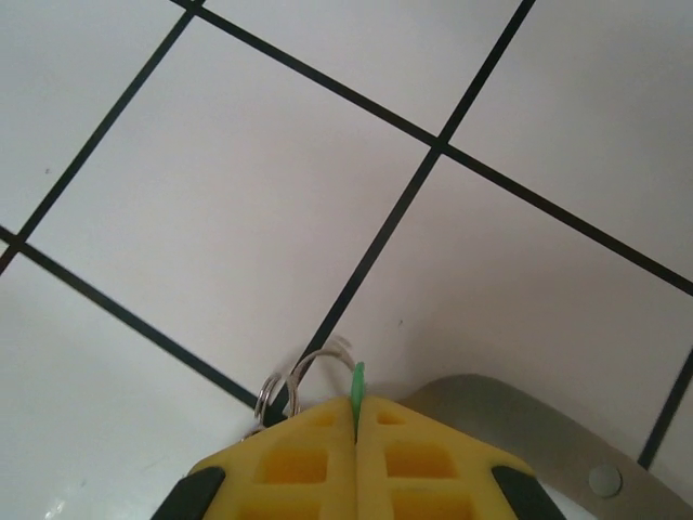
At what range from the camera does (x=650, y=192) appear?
13.6cm

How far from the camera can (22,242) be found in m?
0.138

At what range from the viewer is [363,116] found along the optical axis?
0.142m

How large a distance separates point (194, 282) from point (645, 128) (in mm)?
155

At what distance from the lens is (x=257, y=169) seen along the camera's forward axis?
0.140 m

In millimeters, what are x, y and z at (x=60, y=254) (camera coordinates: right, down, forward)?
(-92, -3, 137)

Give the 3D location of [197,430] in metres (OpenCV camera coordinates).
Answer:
(-0.045, 0.050, 0.127)

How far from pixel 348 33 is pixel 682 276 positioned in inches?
5.30

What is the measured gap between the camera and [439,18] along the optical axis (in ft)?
0.483

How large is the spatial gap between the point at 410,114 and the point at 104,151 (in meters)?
0.103

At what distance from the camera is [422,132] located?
141mm

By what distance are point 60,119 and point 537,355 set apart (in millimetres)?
174

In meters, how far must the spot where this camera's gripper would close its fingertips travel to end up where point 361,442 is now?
0.023

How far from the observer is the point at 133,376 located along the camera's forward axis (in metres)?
0.130

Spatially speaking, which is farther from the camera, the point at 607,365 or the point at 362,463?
the point at 607,365

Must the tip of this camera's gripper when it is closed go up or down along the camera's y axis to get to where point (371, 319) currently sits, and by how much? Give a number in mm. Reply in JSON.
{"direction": "up", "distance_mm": 18}

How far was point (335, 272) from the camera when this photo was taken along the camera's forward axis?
0.134m

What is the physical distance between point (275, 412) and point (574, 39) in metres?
0.158

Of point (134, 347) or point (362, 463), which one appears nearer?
point (362, 463)

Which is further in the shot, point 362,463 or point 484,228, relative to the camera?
point 484,228

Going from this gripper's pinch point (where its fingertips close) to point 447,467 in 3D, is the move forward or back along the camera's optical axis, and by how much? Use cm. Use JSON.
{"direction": "back", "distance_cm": 2.3}

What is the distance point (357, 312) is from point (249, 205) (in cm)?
4.9

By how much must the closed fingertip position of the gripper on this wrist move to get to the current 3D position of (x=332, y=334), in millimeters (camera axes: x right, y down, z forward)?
(-6, -13, 38)

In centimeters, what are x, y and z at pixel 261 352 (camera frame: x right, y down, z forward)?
(-2.6, 2.7, 13.1)

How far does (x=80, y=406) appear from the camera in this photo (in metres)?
0.129
